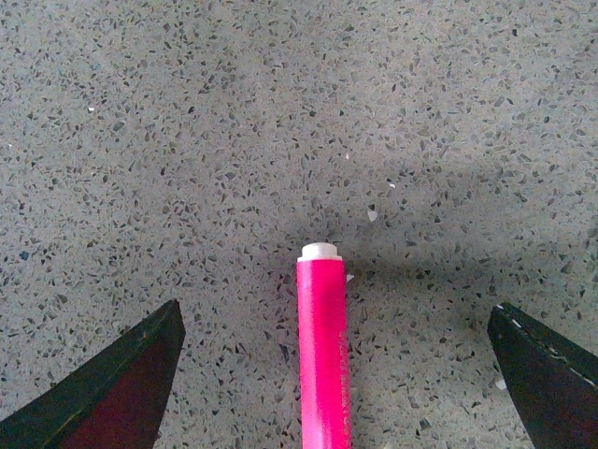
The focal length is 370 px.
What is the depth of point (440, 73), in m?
0.14
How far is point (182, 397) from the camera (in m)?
0.13
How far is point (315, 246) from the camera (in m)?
0.12
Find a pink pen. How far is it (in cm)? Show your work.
Location: (320, 267)
Edge pixels: (299, 347), (346, 345)
Size in the image = √((346 - 299)² + (347 - 345)²) = 47 px
True size ≈ 1.5 cm
Distance from the camera = focal length · true size / size in the image = 370 · 1.5 / 47 = 11.8 cm
